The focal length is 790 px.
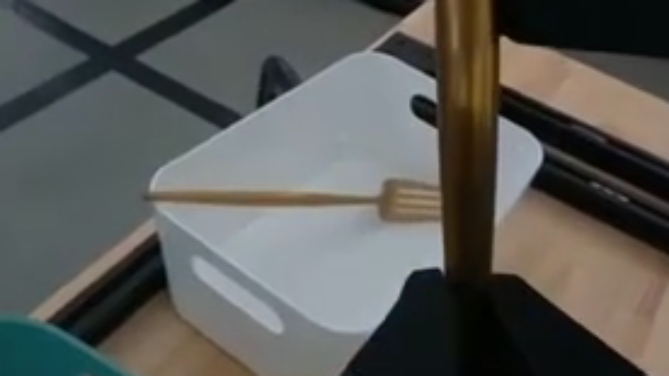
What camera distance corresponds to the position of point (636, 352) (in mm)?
447

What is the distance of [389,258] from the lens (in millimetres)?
473

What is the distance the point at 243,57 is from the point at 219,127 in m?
0.31

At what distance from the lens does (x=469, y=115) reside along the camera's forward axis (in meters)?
0.10

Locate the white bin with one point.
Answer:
(265, 285)

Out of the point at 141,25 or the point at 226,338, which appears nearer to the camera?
the point at 226,338

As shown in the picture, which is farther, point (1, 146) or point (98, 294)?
point (1, 146)

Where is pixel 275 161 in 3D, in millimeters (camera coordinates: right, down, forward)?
(-33, -15, 455)

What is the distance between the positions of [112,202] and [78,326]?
130.3 cm

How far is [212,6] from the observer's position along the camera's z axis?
2294 millimetres

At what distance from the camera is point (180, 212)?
0.40m

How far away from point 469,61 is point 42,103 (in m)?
1.92

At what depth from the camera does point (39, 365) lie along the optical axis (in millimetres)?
329

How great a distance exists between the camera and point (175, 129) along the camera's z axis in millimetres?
1862

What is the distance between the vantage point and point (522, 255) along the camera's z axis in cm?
49.5

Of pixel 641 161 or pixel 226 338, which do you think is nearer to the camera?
pixel 226 338

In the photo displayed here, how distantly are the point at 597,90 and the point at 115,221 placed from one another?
1189 millimetres

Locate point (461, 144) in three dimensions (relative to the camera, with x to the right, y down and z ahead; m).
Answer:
(0.016, -0.005, 0.096)
